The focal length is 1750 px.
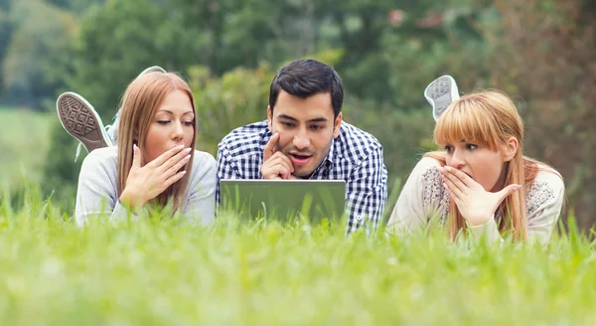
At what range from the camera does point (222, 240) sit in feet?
19.2

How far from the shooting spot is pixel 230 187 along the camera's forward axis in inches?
313

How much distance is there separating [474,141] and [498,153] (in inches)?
7.6

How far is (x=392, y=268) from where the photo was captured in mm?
5298

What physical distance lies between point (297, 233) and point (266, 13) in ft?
220

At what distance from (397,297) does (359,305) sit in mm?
207

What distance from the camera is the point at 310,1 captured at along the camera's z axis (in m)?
74.3

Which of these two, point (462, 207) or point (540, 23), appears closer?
point (462, 207)

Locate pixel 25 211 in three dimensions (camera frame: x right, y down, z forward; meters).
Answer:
(-1.14, 0.20, 7.27)

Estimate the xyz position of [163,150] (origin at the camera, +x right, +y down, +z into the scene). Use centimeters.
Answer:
(-73, -7, 943)

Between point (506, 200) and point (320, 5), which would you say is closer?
point (506, 200)

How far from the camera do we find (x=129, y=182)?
8861 millimetres

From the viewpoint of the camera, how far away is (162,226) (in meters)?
6.30

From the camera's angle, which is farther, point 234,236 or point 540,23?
point 540,23

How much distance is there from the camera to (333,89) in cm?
1007

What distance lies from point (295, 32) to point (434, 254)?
2811 inches

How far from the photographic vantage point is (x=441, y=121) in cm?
970

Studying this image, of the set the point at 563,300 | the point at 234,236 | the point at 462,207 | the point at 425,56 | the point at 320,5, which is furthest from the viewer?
the point at 320,5

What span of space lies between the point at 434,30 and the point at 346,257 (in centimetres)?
6733

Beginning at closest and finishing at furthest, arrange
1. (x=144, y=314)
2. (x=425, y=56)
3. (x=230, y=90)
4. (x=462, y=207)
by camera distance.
(x=144, y=314)
(x=462, y=207)
(x=230, y=90)
(x=425, y=56)

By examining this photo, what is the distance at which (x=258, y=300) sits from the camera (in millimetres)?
4177

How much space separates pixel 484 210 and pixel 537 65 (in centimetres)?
2983

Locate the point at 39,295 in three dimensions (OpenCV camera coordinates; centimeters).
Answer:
(-59, 30, 395)
